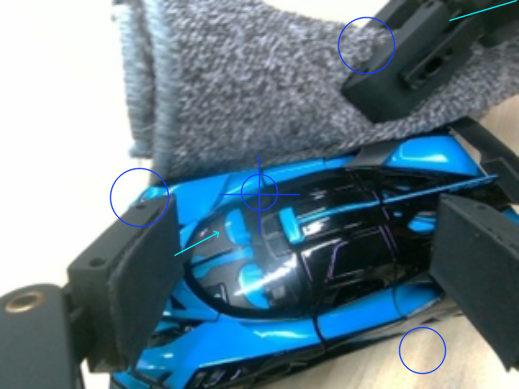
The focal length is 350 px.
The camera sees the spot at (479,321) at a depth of 7.3 centimeters.
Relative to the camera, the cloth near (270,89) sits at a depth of 10.9 centimeters.
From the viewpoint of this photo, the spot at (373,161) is 12.5 centimeters away.
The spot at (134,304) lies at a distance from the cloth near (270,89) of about 7.3 centimeters.
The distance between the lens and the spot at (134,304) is 6.8 centimeters.
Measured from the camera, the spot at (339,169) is 12.0 centimeters away.
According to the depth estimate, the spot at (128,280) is 6.6 centimeters from the camera.
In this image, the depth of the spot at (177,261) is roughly 8.9 centimeters.
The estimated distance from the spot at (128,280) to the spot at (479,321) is 7.3 centimeters.
